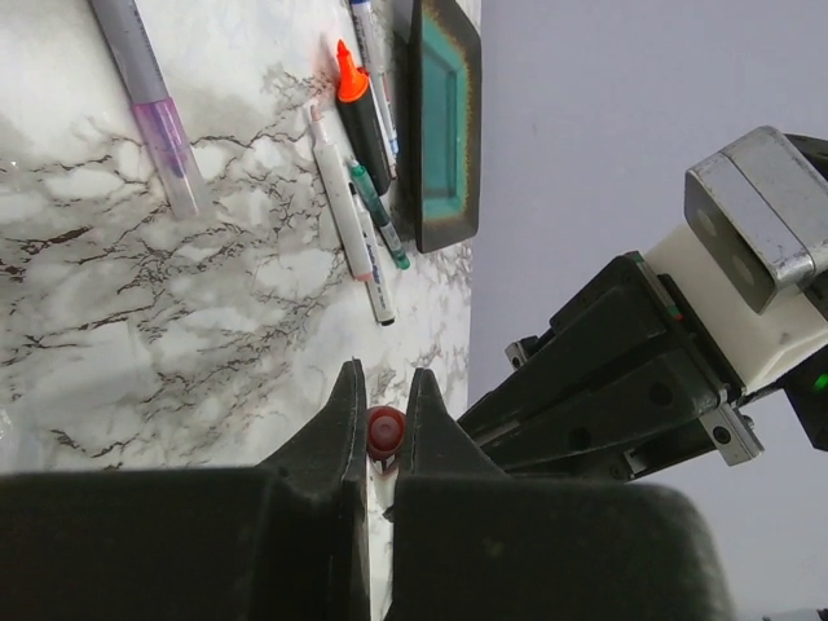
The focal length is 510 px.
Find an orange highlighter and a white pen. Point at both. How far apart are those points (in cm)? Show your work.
Orange highlighter: pixel (355, 96), depth ≈ 28.5 cm
White pen: pixel (331, 164), depth ≈ 27.4 cm
Offset across the image ≈ 4.4 cm
Depth offset = 28.5 − 27.4 = 1.1 cm
Straight-line distance = √(offset across the image² + depth offset²) = √(4.4² + 1.1²) = 4.5 cm
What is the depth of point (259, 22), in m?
0.220
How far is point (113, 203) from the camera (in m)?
0.156
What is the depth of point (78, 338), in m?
0.147
